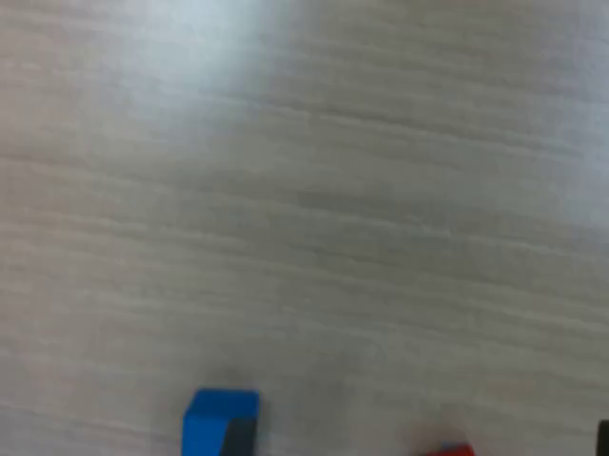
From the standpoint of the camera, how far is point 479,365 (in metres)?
0.234

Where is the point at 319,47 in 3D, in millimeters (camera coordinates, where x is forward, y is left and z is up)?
(218, -6, 68)

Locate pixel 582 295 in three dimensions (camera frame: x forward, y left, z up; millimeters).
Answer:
(229, -109, -26)

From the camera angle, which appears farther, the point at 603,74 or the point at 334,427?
the point at 334,427

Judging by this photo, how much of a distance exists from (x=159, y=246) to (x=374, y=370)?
0.100m

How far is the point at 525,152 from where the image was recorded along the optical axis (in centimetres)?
22.2

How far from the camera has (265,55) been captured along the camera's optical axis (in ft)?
0.719

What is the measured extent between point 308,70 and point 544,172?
0.097 metres

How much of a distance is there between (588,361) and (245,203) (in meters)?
0.150

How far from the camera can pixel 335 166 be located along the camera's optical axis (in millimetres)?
224

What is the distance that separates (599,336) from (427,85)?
12.0 centimetres

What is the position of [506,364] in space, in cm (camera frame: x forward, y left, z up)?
(23.4, -8.1, -5.4)

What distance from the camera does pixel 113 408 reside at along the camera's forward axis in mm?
241

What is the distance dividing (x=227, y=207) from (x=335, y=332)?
0.217 ft

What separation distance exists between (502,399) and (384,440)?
50 millimetres

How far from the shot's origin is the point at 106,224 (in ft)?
0.754

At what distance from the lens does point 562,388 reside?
0.235 meters

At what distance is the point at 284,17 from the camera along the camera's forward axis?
0.217 meters

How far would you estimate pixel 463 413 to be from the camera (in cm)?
23.8
